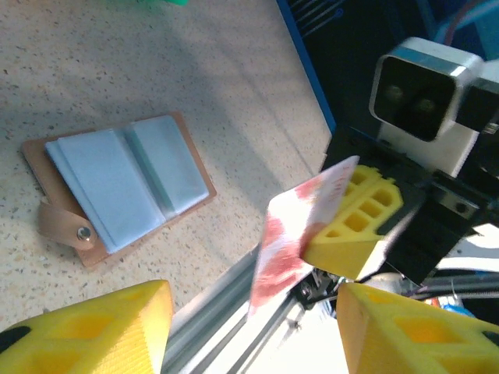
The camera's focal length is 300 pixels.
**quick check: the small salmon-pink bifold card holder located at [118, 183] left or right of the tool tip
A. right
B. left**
B.

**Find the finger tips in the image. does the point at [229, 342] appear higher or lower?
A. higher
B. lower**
B.

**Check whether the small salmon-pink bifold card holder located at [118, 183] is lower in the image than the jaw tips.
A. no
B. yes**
A.

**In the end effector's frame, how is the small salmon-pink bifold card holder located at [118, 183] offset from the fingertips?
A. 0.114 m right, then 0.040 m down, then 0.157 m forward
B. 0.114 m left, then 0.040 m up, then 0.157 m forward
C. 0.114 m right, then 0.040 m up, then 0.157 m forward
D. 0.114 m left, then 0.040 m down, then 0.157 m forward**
D.

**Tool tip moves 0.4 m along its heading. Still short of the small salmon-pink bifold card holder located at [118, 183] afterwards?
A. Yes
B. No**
B.

